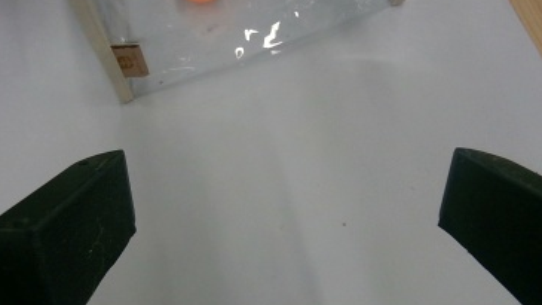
I'm curious how wide the small tan tag is.
Probably around 1.8 centimetres.

